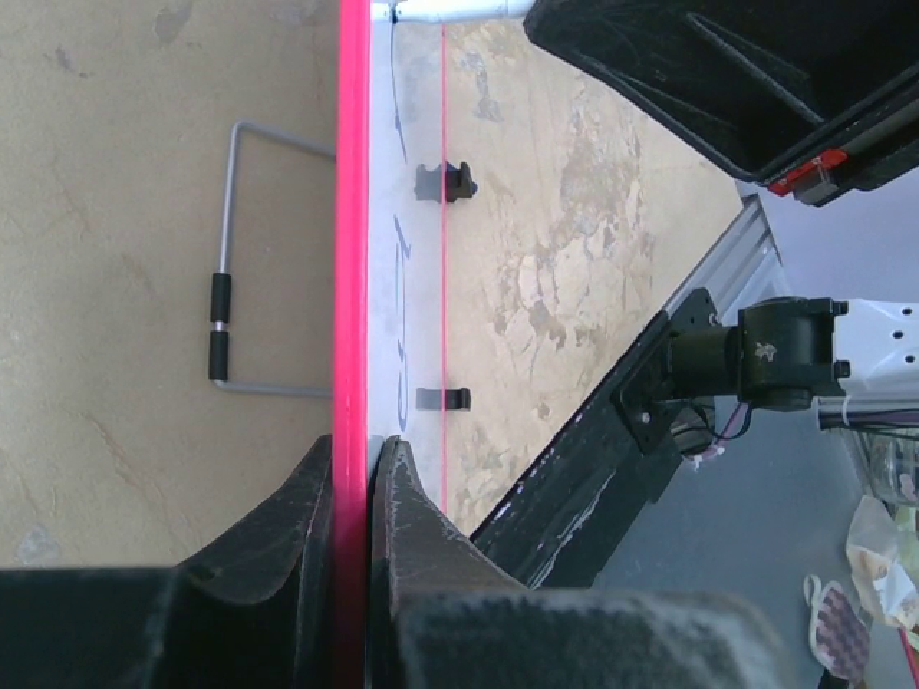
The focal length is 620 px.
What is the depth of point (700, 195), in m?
0.70
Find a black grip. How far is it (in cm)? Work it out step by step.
Location: (221, 280)
Endpoints: (219, 321), (222, 273)
Span in pixels = √((222 − 219)² + (321 − 273)²) = 48 px
True span ≈ 2.7 cm
Depth = focal length × true span ÷ span in pixels = 620 × 2.7 ÷ 48 = 34.9 cm
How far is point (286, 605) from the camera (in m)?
0.07
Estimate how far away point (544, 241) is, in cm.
52.6
